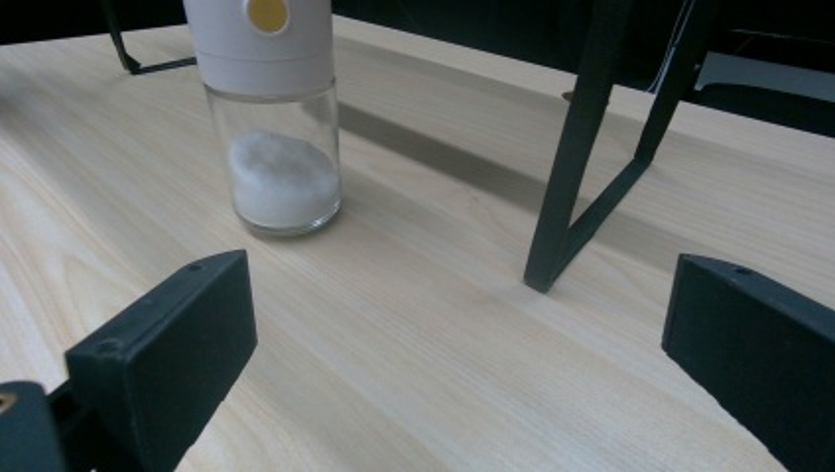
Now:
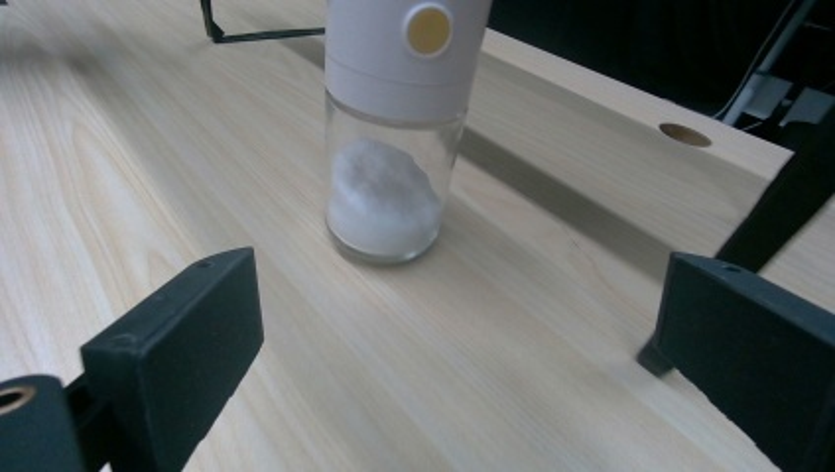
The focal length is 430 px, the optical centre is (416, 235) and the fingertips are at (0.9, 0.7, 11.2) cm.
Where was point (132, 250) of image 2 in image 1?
[48, 257]
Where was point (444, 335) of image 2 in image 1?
[350, 286]
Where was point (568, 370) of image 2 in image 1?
[463, 299]
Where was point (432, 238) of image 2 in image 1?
[334, 208]
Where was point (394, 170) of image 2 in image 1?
[290, 151]
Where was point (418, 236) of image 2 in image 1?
[318, 205]
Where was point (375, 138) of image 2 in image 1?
[265, 126]
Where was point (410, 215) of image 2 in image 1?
[307, 187]
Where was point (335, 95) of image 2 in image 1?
[210, 84]
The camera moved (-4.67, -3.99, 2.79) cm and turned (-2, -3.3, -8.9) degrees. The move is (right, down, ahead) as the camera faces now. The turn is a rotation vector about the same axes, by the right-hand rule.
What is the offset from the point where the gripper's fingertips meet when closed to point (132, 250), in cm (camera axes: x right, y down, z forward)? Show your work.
In image 1: (48, 257)
Lens distortion: small
With the camera's turn undone = (48, 257) rotated by (2, 3.3, 8.9) degrees = (91, 189)
Shift in y = 189 - 250 = -61 px
Pixels from centre = 189 - 235 = -46 px
Depth = (focal length · move down - pixels from centre · move ahead) / shift = (430 · (-3.99) - (-46) · 2.79) / (-61) = (-1715.7 - (-128.34)) / (-61) = -1587.36 / (-61) = 26.0 cm
Right of the camera ≈ -17.3 cm
Down from the camera ≈ 0.9 cm
Offset = (right, down, depth) - fingertips = (-17.3, 0.9, 26.0) - (0.9, 0.7, 11.2) = (-18.2, 0.2, 14.8) cm
Would closing now pinch that exact spot? no
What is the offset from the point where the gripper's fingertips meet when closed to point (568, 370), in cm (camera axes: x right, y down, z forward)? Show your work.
In image 1: (463, 299)
Lens distortion: small
With the camera's turn undone = (463, 299) rotated by (2, 3.3, 8.9) degrees = (478, 293)
Shift in x = 478 - 568 = -90 px
Pixels from centre = 478 - 416 = 62 px
Depth = (focal length · move right - pixels from centre · move ahead) / shift = (430 · (-4.67) - 62 · 2.79) / (-90) = (-2008.1 - 172.98) / (-90) = -2181.08 / (-90) = 24.2 cm
Right of the camera = (x - centre x) · depth / focal length = (568 - 416) · 24.2 / 430 = 8.6 cm
Down from the camera = (y - centre y) · depth / focal length = (370 - 235) · 24.2 / 430 = 7.6 cm
Offset = (right, down, depth) - fingertips = (8.6, 7.6, 24.2) - (0.9, 0.7, 11.2) = (7.7, 6.9, 13.0) cm
Would closing now pinch that exact spot? no
